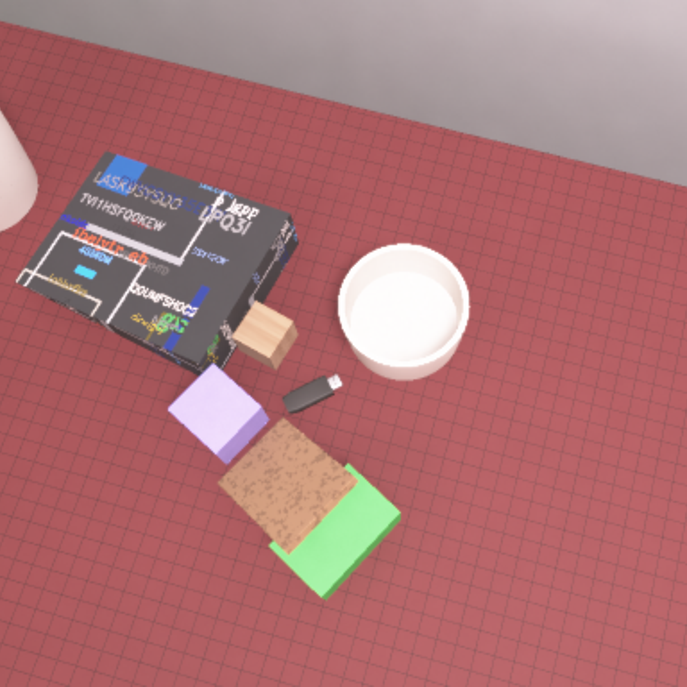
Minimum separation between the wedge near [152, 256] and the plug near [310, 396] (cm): 4.3
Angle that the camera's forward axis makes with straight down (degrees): 19
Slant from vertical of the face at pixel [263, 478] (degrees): 57
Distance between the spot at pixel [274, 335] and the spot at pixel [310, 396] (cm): 4.3
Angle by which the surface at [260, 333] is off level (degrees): 0
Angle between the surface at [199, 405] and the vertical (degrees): 90
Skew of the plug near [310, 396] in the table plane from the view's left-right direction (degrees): 26
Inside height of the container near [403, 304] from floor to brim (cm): 3.1
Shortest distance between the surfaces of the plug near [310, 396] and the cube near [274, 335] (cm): 1.9
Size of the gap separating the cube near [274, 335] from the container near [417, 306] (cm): 2.9
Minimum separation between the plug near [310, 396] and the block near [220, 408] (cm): 1.2
